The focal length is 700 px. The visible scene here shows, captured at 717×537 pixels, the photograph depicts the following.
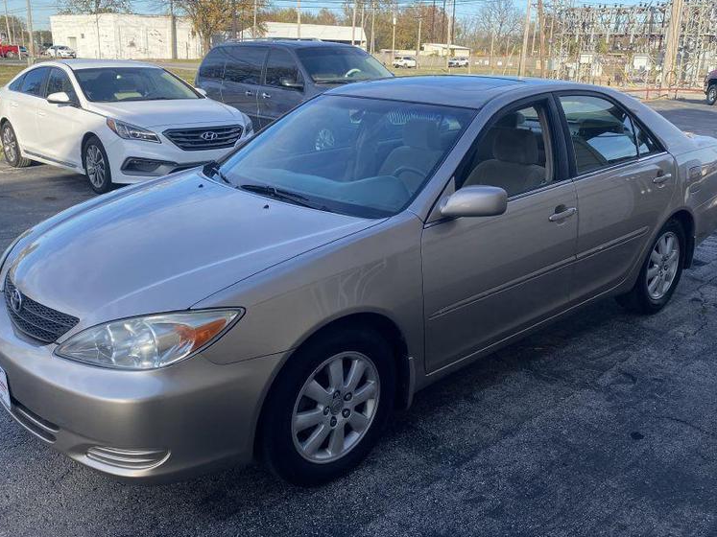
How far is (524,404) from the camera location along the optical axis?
374 cm

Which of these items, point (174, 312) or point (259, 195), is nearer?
point (174, 312)

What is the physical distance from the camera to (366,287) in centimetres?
287

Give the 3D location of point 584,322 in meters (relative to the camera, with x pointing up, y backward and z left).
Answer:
(-0.38, -4.89, -1.57)

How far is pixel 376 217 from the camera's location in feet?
10.3

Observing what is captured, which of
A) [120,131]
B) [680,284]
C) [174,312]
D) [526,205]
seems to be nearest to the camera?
[174,312]

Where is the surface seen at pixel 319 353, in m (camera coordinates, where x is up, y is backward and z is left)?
(-0.33, -2.76, 0.15)

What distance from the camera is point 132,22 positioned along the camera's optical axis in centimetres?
7912

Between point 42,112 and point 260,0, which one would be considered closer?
point 42,112

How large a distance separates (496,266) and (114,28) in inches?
3299

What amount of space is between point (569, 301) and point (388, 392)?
4.82 ft

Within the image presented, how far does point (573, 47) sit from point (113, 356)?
49.9 meters

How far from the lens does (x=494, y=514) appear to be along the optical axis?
2859 millimetres

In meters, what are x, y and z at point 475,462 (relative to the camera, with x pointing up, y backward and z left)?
(-0.88, -3.21, -0.53)

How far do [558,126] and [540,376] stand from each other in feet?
4.72

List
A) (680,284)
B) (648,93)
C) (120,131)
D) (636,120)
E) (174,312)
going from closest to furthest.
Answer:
(174,312) → (636,120) → (680,284) → (120,131) → (648,93)

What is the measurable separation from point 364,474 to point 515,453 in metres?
0.73

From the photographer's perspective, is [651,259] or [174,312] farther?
[651,259]

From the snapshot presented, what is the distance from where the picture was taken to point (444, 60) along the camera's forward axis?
74.8 m

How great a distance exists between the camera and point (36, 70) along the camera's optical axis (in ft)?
31.9

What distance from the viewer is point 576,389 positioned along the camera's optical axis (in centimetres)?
391

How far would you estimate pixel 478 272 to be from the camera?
337 centimetres

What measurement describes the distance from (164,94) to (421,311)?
24.2 ft
